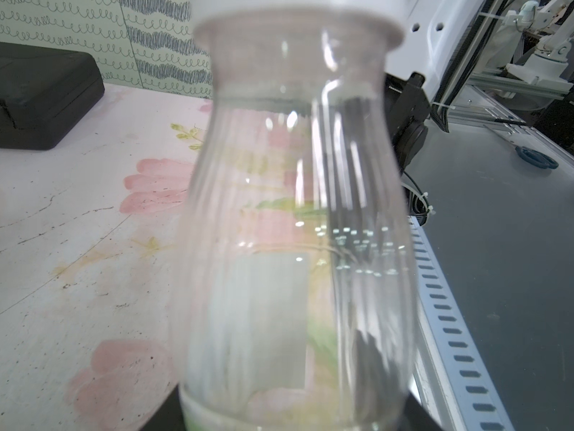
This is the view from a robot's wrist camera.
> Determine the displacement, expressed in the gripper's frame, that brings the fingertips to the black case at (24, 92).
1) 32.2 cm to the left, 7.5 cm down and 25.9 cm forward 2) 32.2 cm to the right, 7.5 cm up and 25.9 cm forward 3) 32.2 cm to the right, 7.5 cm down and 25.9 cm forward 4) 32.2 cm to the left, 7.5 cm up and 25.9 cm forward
4
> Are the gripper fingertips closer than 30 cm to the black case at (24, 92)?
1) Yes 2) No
2
